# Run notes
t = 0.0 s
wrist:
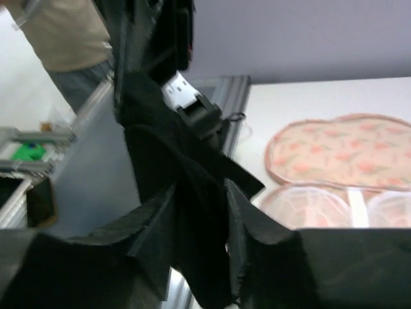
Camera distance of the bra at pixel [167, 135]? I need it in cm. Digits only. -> 14.5
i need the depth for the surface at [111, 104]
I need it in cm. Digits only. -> 87.2
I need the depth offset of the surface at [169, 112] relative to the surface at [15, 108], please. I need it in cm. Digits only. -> -170.3
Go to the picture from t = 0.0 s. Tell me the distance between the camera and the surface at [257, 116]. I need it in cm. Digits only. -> 65.0
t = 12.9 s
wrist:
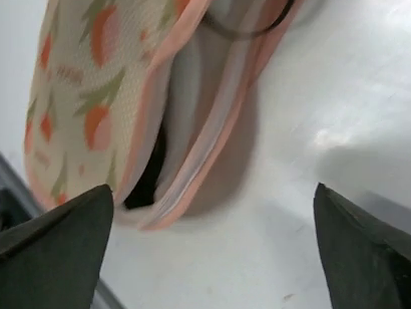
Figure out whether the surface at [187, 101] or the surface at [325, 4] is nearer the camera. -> surface at [325, 4]
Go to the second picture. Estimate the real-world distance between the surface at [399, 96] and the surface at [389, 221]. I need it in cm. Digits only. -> 4.8
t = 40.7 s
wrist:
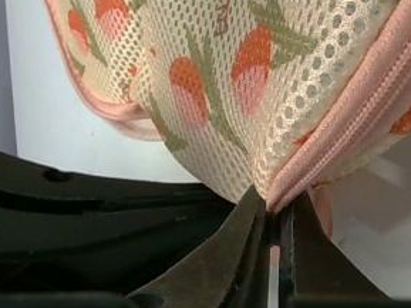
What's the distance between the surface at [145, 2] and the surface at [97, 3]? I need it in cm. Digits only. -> 3.6
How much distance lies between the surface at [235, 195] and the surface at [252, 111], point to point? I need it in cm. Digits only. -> 3.1
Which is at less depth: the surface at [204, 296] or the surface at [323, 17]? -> surface at [204, 296]
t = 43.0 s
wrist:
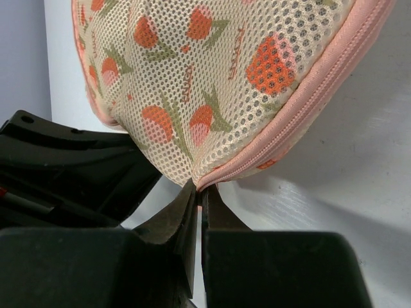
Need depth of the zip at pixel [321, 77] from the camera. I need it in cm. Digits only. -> 8.7
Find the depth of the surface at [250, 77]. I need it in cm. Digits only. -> 10.3
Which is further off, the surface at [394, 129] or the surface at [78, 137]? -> surface at [78, 137]
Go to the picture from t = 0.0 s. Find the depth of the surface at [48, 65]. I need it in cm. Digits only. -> 107.0
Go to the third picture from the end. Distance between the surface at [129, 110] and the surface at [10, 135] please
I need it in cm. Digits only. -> 35.7
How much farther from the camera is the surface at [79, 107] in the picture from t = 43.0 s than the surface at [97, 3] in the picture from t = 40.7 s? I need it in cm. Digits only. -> 22.9
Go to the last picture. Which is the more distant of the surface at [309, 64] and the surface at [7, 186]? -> surface at [7, 186]
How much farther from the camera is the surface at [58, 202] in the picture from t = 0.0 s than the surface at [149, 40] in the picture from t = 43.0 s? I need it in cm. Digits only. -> 48.1
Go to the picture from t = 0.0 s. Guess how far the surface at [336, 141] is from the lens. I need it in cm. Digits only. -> 52.8
